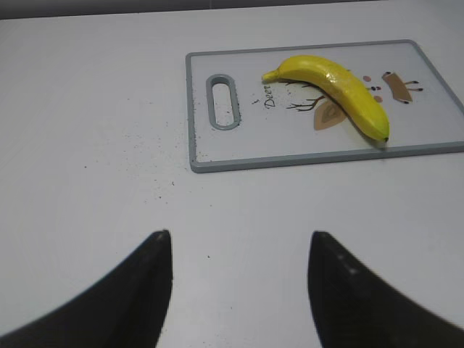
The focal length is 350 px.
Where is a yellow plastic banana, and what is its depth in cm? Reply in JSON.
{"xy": [316, 70], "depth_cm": 48.0}
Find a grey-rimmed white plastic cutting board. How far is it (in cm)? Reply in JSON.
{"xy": [274, 135], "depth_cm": 45.1}
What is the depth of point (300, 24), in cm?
61.0
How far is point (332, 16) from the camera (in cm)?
62.0
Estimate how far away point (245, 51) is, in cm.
56.3
